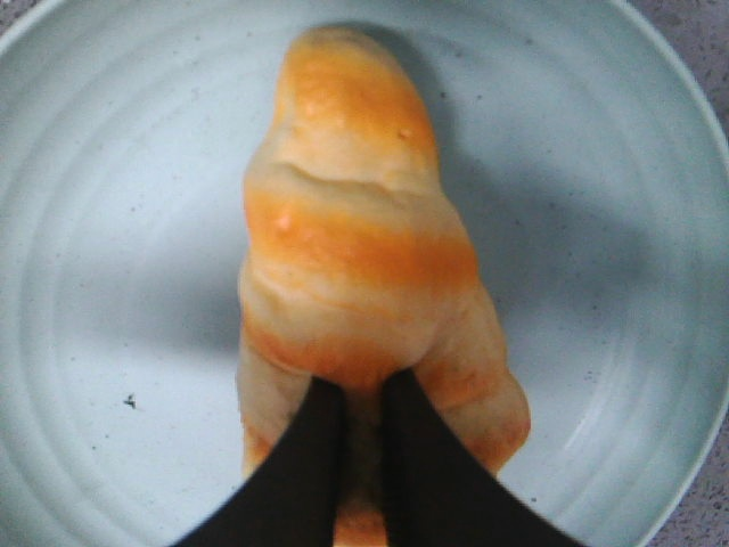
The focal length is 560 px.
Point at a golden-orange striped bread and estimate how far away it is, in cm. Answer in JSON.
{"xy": [360, 290], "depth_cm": 10.5}
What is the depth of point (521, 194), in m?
0.148
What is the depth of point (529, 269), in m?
0.156
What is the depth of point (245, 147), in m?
0.134
